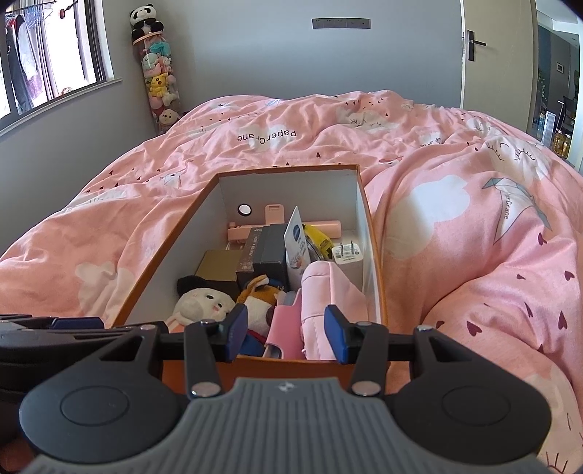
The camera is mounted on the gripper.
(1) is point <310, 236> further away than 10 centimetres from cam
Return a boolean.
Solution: true
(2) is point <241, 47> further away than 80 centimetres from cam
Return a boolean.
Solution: true
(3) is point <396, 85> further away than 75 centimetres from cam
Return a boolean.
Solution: true
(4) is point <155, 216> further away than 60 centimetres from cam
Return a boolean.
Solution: false
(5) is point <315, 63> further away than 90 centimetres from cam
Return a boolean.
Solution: true
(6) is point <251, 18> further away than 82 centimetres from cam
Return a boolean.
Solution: true
